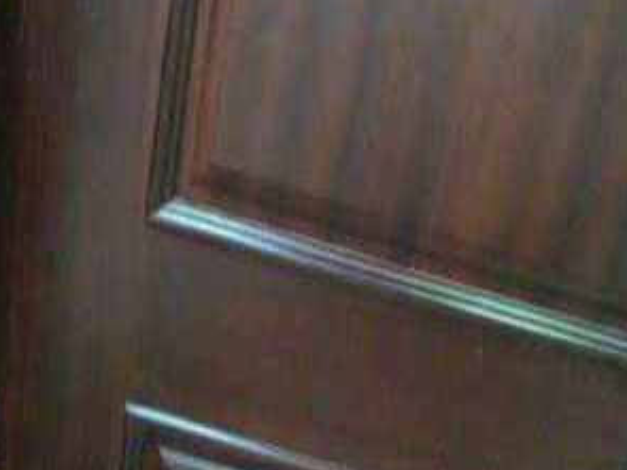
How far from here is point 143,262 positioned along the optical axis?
1.880 feet

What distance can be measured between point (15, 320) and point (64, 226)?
0.248 feet

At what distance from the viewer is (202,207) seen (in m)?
0.565

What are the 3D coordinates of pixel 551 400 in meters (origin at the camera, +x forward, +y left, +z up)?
(0.545, -0.193, -0.100)

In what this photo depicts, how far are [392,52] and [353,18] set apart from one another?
0.113 feet

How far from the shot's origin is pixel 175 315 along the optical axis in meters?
0.575

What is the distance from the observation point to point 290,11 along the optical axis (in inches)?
21.34

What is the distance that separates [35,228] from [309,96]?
238mm

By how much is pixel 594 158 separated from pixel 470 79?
0.104 m

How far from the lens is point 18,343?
590 millimetres

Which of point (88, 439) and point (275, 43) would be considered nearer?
point (275, 43)

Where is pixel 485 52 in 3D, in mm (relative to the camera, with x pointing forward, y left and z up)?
(528, -131, 102)

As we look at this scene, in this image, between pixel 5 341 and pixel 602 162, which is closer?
pixel 602 162

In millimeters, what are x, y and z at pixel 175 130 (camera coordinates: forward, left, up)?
(560, 107, 61)

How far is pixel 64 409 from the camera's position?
59.3 cm

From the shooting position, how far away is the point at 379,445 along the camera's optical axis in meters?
0.566

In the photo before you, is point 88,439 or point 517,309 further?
point 88,439

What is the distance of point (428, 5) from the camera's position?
0.530 m

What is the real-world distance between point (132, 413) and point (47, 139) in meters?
0.180

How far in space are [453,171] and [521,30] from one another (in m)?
0.091

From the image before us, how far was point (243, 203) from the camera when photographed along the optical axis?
56.0 centimetres
